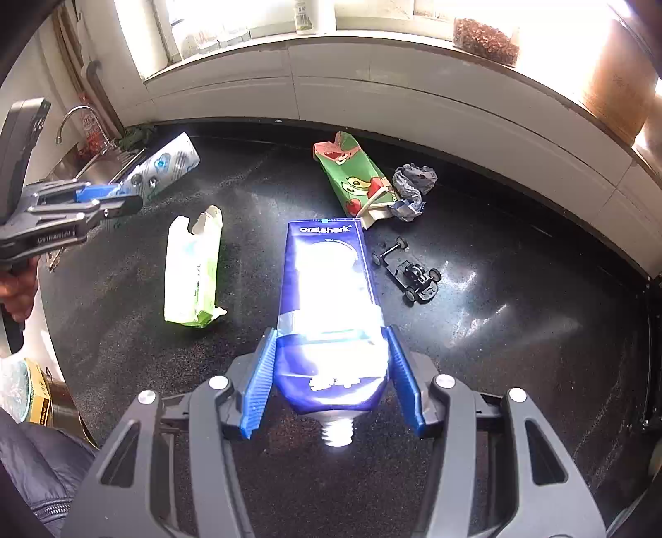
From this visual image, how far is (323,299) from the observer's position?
0.126 metres

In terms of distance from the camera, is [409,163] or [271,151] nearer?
[409,163]

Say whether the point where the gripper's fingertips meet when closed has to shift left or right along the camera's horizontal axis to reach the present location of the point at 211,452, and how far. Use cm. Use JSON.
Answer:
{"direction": "left", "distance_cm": 3.1}

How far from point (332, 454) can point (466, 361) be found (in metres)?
0.136

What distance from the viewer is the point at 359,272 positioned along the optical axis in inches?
5.54

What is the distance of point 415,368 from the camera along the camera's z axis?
0.275ft

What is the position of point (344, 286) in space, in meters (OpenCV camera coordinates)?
(0.006, 0.008, 0.133)

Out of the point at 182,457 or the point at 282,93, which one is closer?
the point at 182,457

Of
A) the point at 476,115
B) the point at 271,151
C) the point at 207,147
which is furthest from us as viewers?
the point at 207,147

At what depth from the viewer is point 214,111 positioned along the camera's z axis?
1.235 feet

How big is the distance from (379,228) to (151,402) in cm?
24.9

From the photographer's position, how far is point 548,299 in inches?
8.01

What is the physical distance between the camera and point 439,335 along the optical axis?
0.203 m

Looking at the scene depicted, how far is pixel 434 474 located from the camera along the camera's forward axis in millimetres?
41

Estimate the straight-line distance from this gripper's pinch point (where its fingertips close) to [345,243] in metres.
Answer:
0.061

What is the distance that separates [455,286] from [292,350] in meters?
0.181

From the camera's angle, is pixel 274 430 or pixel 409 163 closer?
pixel 274 430

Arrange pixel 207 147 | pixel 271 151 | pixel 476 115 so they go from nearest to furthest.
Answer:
1. pixel 476 115
2. pixel 271 151
3. pixel 207 147

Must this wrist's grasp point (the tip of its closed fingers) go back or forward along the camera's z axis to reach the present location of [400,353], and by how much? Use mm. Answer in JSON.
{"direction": "back", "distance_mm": 34}

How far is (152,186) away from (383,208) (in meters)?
0.227

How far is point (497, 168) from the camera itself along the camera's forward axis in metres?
0.243

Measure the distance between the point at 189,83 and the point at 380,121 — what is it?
0.380 meters

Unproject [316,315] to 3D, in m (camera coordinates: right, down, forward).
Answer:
(-0.008, 0.021, 0.118)

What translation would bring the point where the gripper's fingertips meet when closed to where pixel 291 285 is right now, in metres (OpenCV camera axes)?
(-0.024, -0.029, 0.008)

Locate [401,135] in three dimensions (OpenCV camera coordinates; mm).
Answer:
(87, -171, 282)

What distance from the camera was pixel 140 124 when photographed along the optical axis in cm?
49.5

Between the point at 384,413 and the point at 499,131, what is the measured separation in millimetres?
304
